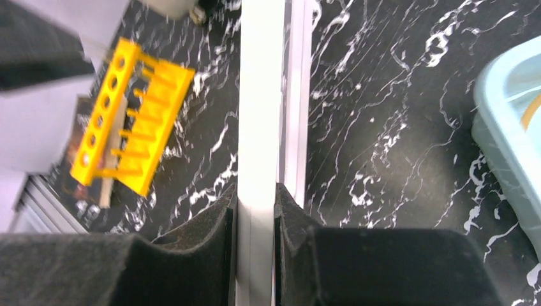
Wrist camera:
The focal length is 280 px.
<question>Compute the norm of the vector from point 27,105 to point 346,54. In m, please. A rough figure will do.</question>
<answer>0.62</answer>
<question>Compute the norm of the vector from point 120,206 to point 338,126. In m, please. A rough figure will do.</question>
<answer>0.42</answer>
<question>Compute the norm of the vector from point 519,245 to point 53,137. In m, please. A rough figure will do.</question>
<answer>0.84</answer>
<question>From this vantage point, how far off is point 120,206? In m, please. A rough figure will do.</question>
<answer>0.51</answer>
